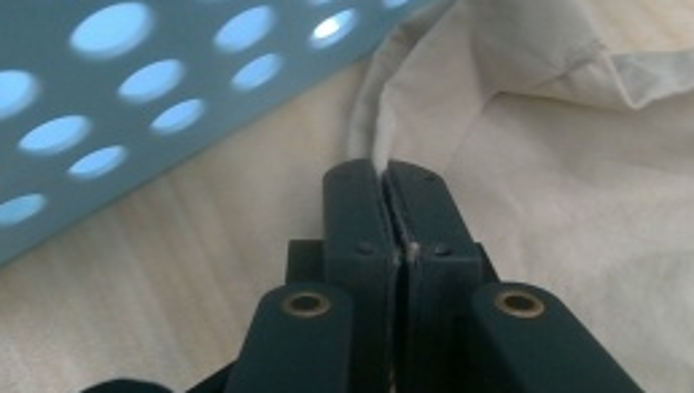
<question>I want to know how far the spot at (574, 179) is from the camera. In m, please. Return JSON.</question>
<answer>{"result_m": 0.117}</answer>
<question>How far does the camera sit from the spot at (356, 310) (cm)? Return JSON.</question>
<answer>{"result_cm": 7.8}</answer>
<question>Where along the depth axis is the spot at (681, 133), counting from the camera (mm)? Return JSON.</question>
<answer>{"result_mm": 108}</answer>
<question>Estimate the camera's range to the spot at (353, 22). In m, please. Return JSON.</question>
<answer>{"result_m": 0.101}</answer>
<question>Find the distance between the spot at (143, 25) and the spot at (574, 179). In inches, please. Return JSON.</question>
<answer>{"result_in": 3.4}</answer>
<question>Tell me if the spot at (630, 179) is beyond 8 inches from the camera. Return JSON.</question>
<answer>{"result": false}</answer>
